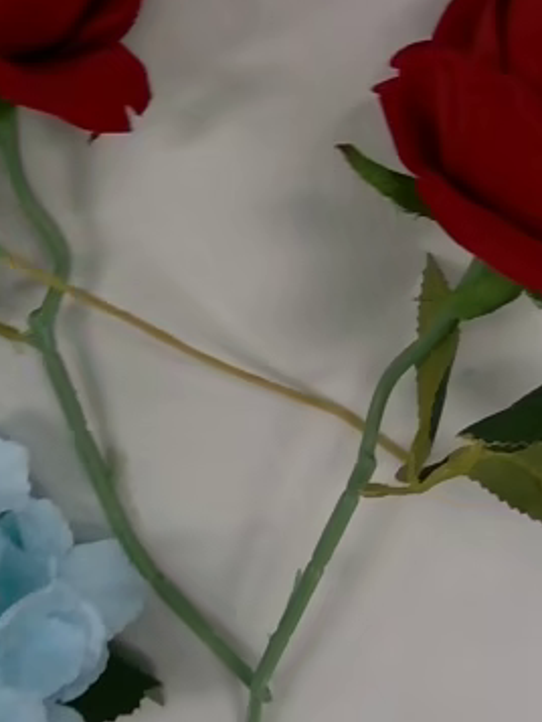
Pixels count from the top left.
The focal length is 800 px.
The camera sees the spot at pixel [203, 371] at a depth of 10 in.
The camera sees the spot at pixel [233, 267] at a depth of 9 in.
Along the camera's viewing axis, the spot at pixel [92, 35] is 6 in out.
